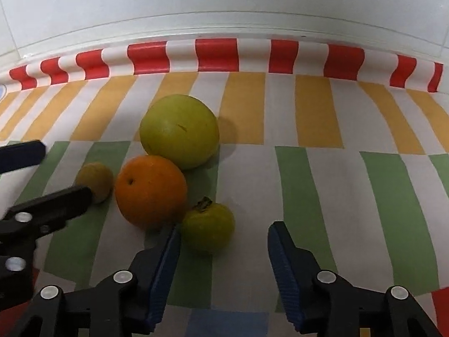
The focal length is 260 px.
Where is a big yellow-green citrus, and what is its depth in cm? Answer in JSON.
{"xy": [179, 131], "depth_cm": 14.5}
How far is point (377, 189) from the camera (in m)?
0.15
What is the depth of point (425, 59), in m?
0.22
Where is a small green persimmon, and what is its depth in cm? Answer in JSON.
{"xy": [208, 225], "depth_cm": 11.9}
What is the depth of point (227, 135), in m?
0.20
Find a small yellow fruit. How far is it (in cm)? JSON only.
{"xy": [95, 182], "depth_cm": 14.5}
